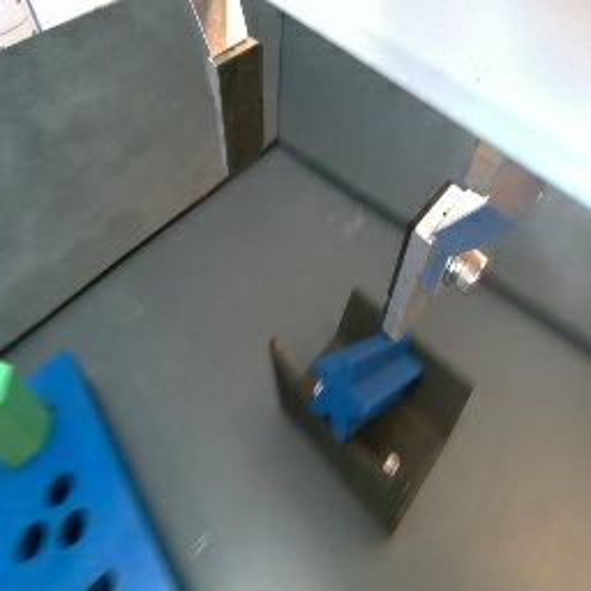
farther one between point x=61, y=414 and point x=506, y=98 ... point x=61, y=414
farther one between point x=153, y=384 and point x=312, y=204 ... point x=312, y=204
farther one between point x=308, y=400 and point x=483, y=310 ... point x=483, y=310
point x=33, y=541 distance from lens ... 0.25 meters
point x=308, y=400 → point x=483, y=310 length ... 0.21 meters
